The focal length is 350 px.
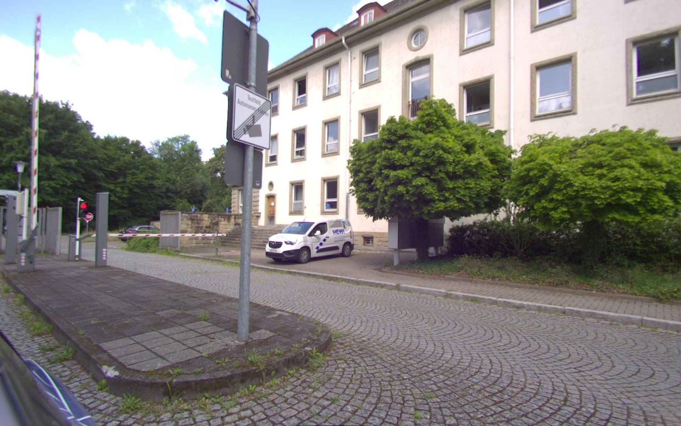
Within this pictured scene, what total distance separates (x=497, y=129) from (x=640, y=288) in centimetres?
865

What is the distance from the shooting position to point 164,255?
64.7 ft

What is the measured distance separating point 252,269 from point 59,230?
30.2 ft

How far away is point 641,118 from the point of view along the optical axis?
463 inches

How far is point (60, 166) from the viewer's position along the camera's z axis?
164 ft

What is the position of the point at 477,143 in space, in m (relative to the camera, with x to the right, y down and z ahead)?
(4.23, -1.95, 10.51)

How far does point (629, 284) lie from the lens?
8.08 m

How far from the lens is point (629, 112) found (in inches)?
471

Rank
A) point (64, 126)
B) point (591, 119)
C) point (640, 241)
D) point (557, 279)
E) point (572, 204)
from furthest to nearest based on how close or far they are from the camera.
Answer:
point (64, 126), point (591, 119), point (640, 241), point (557, 279), point (572, 204)

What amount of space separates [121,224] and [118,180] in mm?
8846

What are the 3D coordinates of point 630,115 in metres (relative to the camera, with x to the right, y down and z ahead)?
(9.95, -3.16, 11.94)

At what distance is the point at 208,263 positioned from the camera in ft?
51.2

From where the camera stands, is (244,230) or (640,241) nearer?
(640,241)

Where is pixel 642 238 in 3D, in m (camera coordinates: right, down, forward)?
(9.35, 0.77, 10.78)

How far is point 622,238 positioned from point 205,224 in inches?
840

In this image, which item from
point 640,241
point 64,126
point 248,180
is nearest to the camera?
point 640,241

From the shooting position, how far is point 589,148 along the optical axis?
8.51 meters

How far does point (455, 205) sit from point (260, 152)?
759 inches

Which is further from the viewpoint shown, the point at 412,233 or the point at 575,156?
the point at 412,233

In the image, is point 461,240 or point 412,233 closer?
point 412,233

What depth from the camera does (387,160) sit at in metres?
11.0

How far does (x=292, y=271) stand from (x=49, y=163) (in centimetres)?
5028

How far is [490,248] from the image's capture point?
538 inches
